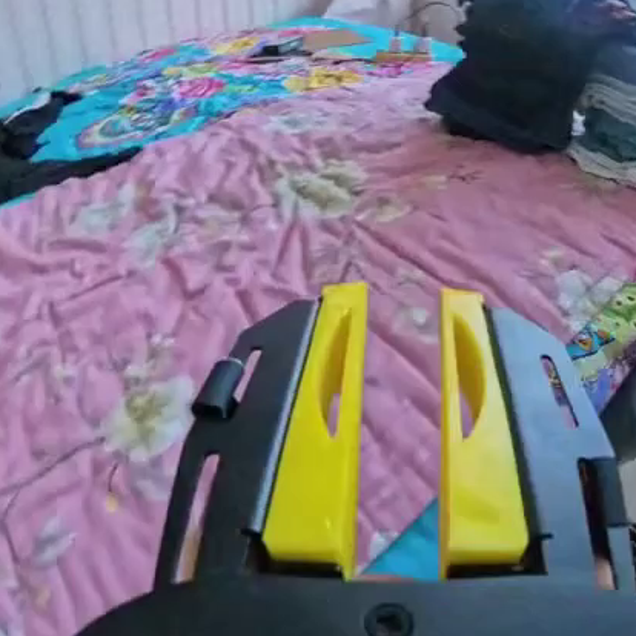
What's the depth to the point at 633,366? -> approximately 46.8 cm
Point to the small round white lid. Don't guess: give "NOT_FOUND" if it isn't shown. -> NOT_FOUND
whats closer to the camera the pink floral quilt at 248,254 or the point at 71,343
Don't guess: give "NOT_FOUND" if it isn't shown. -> the point at 71,343
